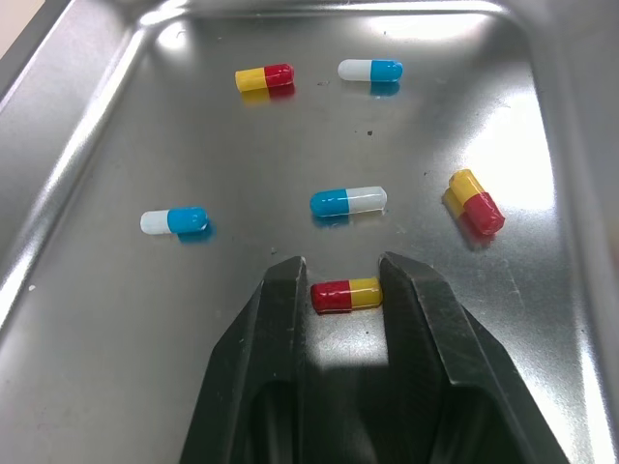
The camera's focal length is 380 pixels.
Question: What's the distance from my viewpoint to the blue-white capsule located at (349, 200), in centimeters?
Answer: around 10.9 cm

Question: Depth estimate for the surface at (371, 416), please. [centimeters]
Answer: around 8.6 cm

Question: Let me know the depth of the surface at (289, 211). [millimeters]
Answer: around 113 mm

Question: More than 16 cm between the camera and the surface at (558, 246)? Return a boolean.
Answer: false

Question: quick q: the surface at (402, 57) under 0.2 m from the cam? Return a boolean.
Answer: true

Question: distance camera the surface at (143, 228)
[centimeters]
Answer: around 11.3 cm

